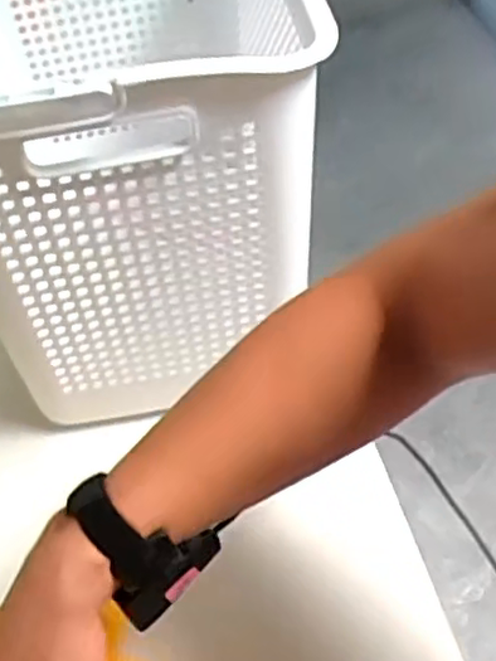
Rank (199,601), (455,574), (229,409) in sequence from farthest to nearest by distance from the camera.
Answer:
(455,574) > (199,601) > (229,409)

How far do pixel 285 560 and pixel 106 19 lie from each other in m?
0.544

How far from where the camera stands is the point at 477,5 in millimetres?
2276

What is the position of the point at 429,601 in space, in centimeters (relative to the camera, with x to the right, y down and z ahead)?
(13.9, 20.7, 60.4)

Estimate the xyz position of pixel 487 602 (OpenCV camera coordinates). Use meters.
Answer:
(0.443, 0.504, 1.464)

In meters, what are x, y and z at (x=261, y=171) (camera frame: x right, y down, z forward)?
(0.008, -0.102, 0.509)

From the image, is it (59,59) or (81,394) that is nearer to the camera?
(81,394)

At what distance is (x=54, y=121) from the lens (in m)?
0.428

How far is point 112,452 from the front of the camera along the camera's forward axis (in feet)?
2.343

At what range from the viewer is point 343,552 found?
0.592 m

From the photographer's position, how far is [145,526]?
0.413 meters

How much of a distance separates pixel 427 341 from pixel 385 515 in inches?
10.48

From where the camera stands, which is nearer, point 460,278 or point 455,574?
point 460,278

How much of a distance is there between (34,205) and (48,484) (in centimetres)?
31.4

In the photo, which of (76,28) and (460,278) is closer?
(460,278)

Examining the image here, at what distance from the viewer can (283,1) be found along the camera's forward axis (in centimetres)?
56.2

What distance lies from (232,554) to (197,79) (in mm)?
325

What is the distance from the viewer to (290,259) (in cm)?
59.2

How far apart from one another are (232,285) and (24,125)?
20.8cm

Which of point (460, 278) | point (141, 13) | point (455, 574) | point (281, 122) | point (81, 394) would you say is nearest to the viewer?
point (460, 278)

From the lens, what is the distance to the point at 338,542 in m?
0.594

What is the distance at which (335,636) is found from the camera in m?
0.566

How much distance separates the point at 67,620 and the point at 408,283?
24.9cm
